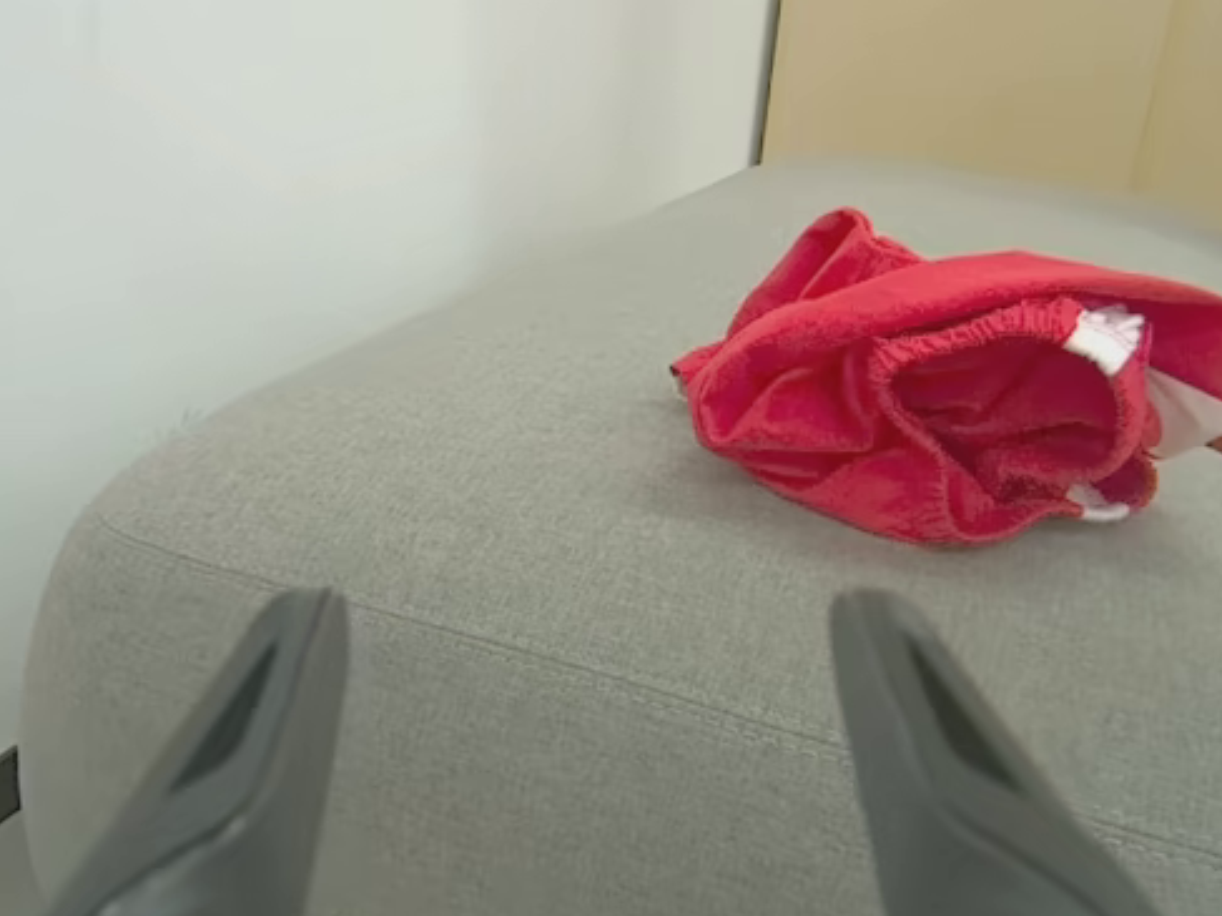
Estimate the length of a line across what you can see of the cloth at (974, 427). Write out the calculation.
True size: about 10.3 cm
Endpoints: (949, 542), (1014, 251)
Size in pixels = sqrt((1014 - 949)^2 + (542 - 251)^2) = 298 px
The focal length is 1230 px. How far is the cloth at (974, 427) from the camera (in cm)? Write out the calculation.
Depth = focal length * true size / size in pixels = 1230 * 10.3 / 298 = 42.5 cm
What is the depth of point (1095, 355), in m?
0.40
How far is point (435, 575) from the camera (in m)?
0.46
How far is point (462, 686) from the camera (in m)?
0.43
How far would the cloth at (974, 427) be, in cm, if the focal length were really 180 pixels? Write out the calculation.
Depth = focal length * true size / size in pixels = 180 * 10.3 / 298 = 6.2 cm
